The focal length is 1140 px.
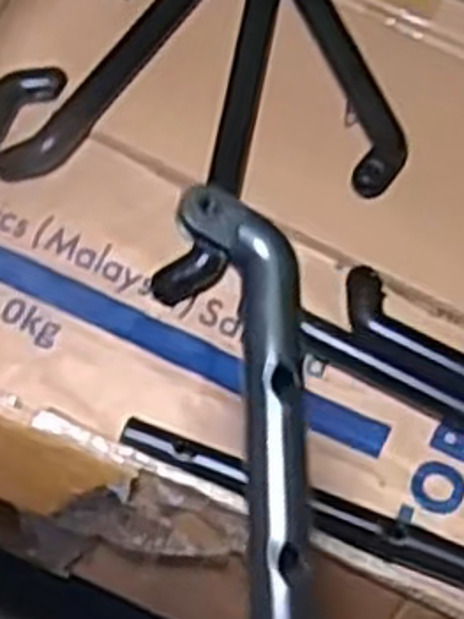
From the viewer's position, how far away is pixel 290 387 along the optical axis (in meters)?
0.412

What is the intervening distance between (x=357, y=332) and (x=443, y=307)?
0.191ft

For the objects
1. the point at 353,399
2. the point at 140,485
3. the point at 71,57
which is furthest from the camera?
the point at 71,57

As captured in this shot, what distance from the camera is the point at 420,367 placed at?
2.355 feet

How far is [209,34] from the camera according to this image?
78.5cm

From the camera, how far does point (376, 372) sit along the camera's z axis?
71.7 centimetres

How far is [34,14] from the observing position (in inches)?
31.16

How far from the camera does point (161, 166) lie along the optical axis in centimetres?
75.1

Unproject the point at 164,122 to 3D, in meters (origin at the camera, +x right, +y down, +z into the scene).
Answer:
(-0.045, -0.123, 0.762)

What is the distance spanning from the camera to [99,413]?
0.692 meters

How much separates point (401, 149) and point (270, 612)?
45.2cm

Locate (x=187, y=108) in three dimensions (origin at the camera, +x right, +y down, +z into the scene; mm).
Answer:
(-30, -132, 766)

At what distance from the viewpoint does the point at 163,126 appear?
2.499 feet

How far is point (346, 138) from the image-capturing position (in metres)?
0.770

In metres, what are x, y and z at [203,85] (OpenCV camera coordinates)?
(-0.020, -0.148, 0.772)

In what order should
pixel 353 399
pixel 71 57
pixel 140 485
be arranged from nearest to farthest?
pixel 140 485 < pixel 353 399 < pixel 71 57

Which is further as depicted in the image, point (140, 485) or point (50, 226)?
point (50, 226)

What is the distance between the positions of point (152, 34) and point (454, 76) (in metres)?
0.206

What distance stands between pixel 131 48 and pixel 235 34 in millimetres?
71

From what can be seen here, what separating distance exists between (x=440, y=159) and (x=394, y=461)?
8.29 inches

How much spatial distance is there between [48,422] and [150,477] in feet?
0.184
